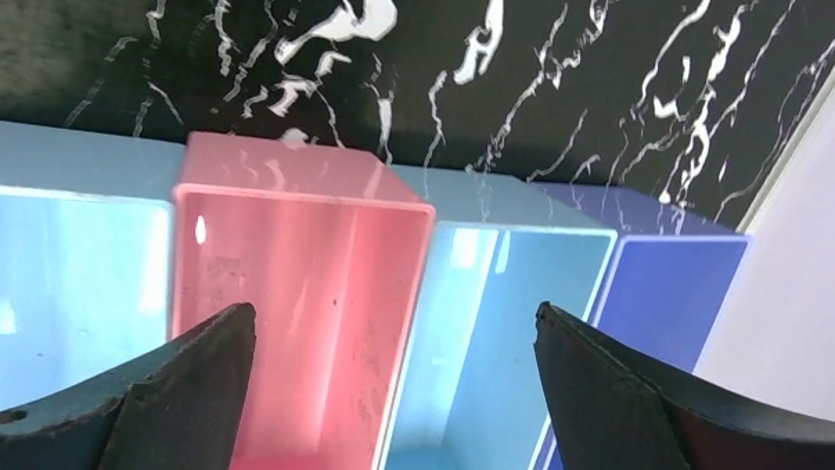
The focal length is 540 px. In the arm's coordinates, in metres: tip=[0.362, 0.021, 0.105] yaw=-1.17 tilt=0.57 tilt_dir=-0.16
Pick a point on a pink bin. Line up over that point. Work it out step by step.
Pink bin: pixel (310, 233)
Where the gripper would land: (322, 214)
Offset right in the picture: about -0.005 m
Offset up in the picture: about -0.008 m
Picture right, in the arm's axes = (cos(yaw), sin(yaw)) = (cos(-1.17), sin(-1.17)) = (0.390, -0.921)
Picture up, in the arm's axes = (-sin(yaw), cos(yaw)) = (0.921, 0.390)
Move = offset right * picture right + offset up * picture up = -0.005 * (0.390, -0.921) + (-0.008) * (0.921, 0.390) = (-0.009, 0.001) m
New position = tip + move = (0.362, 0.021) + (-0.009, 0.001) = (0.353, 0.022) m
Distance to move = sqrt((-0.009)^2 + 0.001^2) = 0.009 m
Lined up before moving (within 0.02 m)? 0.009 < 0.02, so yes
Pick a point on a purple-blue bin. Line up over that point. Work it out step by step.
Purple-blue bin: pixel (676, 261)
Where the gripper would land: (322, 214)
Offset right in the picture: about 0.147 m
Offset up in the picture: about -0.023 m
Picture right, in the arm's axes = (cos(yaw), sin(yaw)) = (cos(-1.17), sin(-1.17)) = (0.390, -0.921)
Picture up, in the arm's axes = (-sin(yaw), cos(yaw)) = (0.921, 0.390)
Move = offset right * picture right + offset up * picture up = 0.147 * (0.390, -0.921) + (-0.023) * (0.921, 0.390) = (0.036, -0.144) m
New position = tip + move = (0.362, 0.021) + (0.036, -0.144) = (0.398, -0.123) m
Distance to move = sqrt(0.036^2 + (-0.144)^2) = 0.148 m
Lined up before moving (within 0.02 m)? 0.148 >= 0.02, so no
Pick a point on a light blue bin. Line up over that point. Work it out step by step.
Light blue bin: pixel (510, 248)
Where the gripper would land: (322, 214)
Offset right in the picture: about 0.085 m
Offset up in the picture: about -0.023 m
Picture right, in the arm's axes = (cos(yaw), sin(yaw)) = (cos(-1.17), sin(-1.17)) = (0.390, -0.921)
Picture up, in the arm's axes = (-sin(yaw), cos(yaw)) = (0.921, 0.390)
Move = offset right * picture right + offset up * picture up = 0.085 * (0.390, -0.921) + (-0.023) * (0.921, 0.390) = (0.012, -0.087) m
New position = tip + move = (0.362, 0.021) + (0.012, -0.087) = (0.374, -0.066) m
Distance to move = sqrt(0.012^2 + (-0.087)^2) = 0.088 m
Lined up before moving (within 0.02 m)? 0.088 >= 0.02, so no
